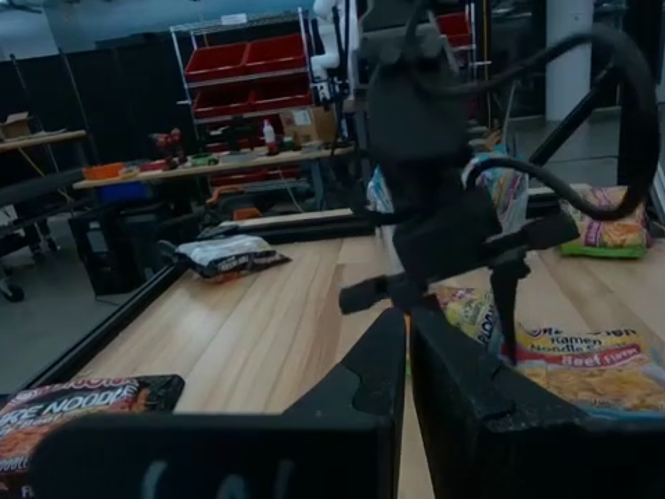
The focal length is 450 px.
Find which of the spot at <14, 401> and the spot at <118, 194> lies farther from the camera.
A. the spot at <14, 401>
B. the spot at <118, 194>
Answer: B. the spot at <118, 194>
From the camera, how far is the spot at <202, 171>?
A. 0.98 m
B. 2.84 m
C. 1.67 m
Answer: B. 2.84 m
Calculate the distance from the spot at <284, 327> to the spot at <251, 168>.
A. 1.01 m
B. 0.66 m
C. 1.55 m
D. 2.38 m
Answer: D. 2.38 m
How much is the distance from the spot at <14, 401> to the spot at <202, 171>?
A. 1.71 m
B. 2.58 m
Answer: B. 2.58 m
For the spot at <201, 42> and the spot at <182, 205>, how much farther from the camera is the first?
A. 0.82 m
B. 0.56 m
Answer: A. 0.82 m
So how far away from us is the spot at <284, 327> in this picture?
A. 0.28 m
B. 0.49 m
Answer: B. 0.49 m
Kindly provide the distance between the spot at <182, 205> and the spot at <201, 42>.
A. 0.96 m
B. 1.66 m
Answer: B. 1.66 m
